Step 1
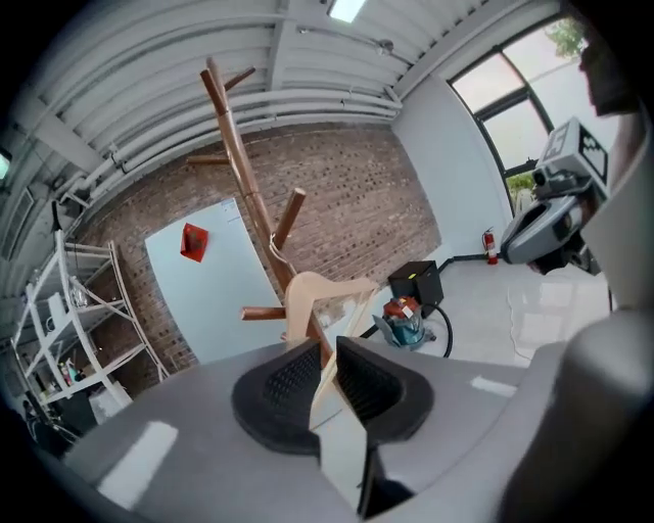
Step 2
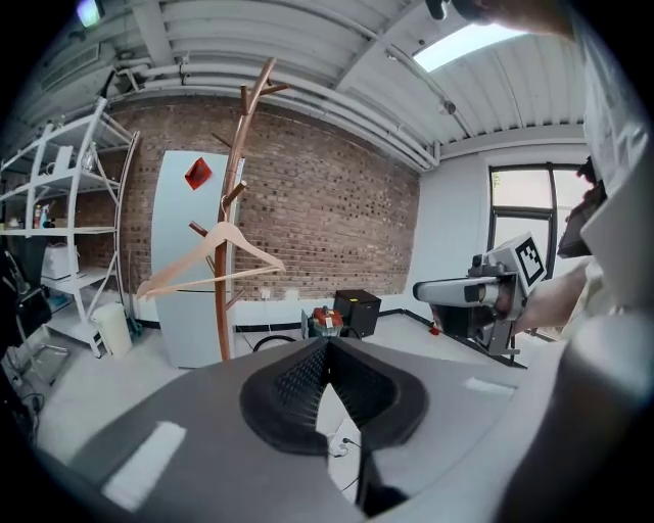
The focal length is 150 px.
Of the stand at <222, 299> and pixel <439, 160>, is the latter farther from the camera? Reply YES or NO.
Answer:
YES
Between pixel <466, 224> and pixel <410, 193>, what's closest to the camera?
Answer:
pixel <466, 224>
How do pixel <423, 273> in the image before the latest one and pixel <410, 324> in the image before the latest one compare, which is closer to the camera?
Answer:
pixel <410, 324> in the image before the latest one
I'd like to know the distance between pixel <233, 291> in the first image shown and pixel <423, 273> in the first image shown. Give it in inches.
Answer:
about 60.4 inches
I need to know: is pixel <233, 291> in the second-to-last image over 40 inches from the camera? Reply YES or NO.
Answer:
NO
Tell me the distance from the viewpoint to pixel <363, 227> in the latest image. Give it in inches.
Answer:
about 76.1 inches
